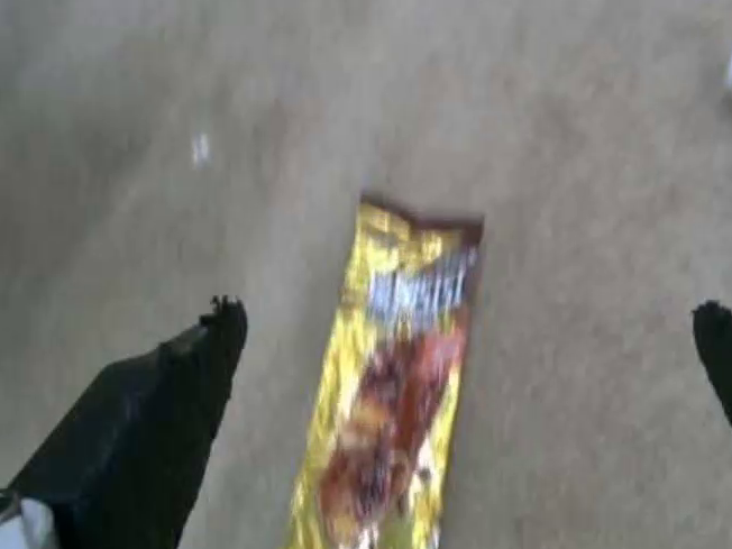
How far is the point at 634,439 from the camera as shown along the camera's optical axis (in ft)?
0.826

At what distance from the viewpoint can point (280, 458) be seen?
285 millimetres

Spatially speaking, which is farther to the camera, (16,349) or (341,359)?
(16,349)

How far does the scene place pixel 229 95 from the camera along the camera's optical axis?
39.7cm

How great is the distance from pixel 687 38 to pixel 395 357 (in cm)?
25.2

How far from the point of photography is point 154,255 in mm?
354

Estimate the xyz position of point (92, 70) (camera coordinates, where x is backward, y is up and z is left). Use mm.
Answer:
(-434, 112, 199)

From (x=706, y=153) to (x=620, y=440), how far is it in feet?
0.490

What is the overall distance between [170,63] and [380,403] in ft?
0.869

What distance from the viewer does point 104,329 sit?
338mm

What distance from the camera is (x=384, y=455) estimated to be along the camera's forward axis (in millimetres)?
262

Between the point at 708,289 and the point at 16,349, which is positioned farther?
the point at 16,349

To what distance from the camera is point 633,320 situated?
0.905ft

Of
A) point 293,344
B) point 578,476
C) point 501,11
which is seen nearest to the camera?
point 578,476

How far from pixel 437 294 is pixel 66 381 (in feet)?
0.705

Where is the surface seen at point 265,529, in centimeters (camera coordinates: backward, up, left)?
(-27.1, -9.5, 4.9)

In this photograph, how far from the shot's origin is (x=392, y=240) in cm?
31.1

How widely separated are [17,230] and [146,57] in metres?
0.127

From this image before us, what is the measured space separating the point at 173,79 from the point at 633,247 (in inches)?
12.75

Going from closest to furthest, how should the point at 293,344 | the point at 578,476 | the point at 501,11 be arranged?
the point at 578,476
the point at 293,344
the point at 501,11

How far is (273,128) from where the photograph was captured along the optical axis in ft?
1.238

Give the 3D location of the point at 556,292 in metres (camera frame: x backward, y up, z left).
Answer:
(-0.290, -0.007, -0.105)

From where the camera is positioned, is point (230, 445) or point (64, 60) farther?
point (64, 60)
